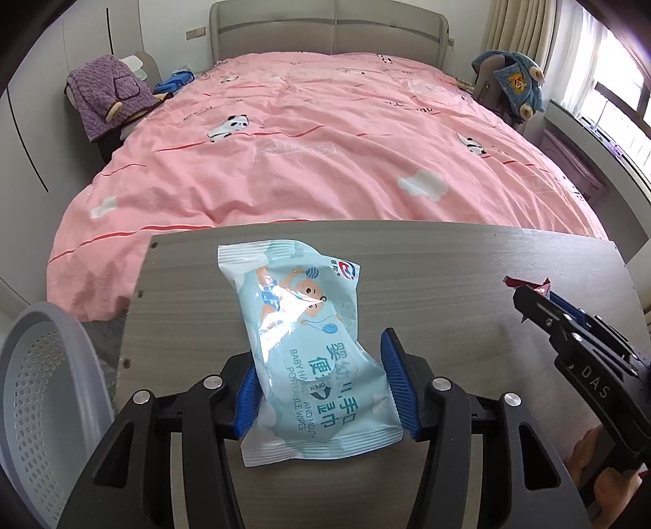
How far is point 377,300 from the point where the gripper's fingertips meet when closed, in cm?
5.3

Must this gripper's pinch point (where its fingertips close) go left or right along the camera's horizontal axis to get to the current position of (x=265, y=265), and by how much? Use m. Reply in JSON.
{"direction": "left", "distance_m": 0.027}

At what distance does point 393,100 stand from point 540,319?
0.74 meters

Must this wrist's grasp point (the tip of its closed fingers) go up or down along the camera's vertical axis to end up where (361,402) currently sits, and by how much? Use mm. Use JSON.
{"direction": "down", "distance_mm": 18}

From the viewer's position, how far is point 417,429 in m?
0.06

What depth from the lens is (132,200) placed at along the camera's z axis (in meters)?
0.31

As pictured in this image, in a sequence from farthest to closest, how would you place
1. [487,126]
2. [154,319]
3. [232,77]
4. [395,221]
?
[232,77] → [487,126] → [395,221] → [154,319]

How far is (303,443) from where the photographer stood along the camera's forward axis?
91 millimetres

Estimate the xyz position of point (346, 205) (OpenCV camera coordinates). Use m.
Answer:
(0.027, -0.099, 0.334)

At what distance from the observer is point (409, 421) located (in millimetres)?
68

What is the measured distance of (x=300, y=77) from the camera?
74.9 cm

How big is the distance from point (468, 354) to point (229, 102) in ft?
2.53

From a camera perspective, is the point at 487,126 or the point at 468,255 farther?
the point at 487,126

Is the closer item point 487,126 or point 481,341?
point 481,341

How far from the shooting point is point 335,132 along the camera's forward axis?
1.325 ft

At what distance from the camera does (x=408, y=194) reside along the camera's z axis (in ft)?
1.10

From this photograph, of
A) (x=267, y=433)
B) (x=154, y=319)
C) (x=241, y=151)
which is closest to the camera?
(x=267, y=433)

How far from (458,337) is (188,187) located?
396mm

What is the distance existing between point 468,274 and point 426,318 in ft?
0.20

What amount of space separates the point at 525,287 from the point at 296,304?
0.492ft

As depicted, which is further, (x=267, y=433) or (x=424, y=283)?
(x=424, y=283)

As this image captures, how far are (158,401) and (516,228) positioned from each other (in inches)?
12.81

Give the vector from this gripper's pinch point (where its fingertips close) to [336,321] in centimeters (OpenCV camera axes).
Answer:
(0.5, -1.6, -2.1)

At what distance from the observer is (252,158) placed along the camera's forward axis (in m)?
0.38

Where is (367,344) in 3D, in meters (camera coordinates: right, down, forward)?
(0.025, 0.041, 0.149)

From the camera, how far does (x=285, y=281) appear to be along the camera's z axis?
11.0 centimetres

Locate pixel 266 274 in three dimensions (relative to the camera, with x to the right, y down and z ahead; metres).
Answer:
(-0.026, -0.001, 0.107)
